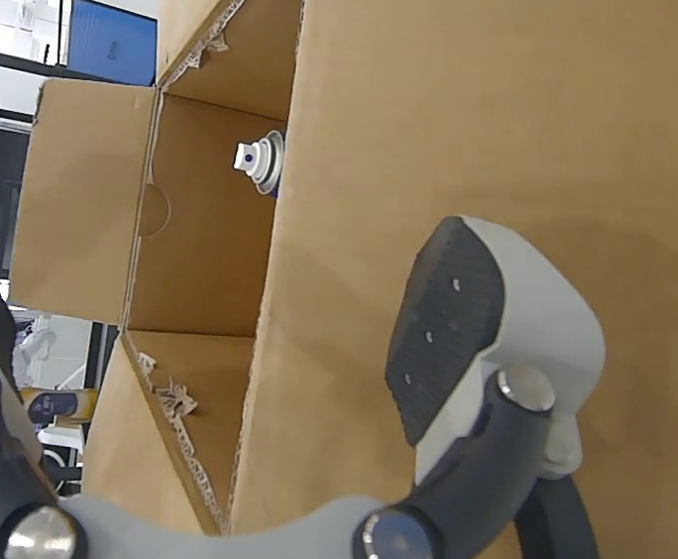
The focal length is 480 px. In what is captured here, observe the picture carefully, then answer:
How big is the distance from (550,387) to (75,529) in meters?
0.07

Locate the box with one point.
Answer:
(515, 124)

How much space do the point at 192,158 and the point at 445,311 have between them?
40.5 centimetres

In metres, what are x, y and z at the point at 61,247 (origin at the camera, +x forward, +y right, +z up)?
(0.423, -0.262, 0.023)

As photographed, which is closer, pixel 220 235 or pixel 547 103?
pixel 547 103

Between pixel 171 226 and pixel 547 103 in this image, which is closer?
pixel 547 103

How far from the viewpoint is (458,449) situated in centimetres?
7.7

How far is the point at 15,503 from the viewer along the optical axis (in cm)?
6.1

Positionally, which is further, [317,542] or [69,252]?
[69,252]

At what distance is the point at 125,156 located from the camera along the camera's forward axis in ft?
1.40

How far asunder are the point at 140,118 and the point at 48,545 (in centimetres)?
44.0

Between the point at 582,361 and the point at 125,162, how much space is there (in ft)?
1.42

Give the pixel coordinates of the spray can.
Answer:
(257, 160)

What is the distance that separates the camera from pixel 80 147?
0.41m

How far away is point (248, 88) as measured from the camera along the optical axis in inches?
15.26

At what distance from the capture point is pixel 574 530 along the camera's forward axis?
8.6 centimetres

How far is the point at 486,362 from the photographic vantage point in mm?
84

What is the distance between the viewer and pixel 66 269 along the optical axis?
427mm

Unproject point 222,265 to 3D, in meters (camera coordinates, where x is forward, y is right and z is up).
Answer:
(0.480, -0.117, 0.008)
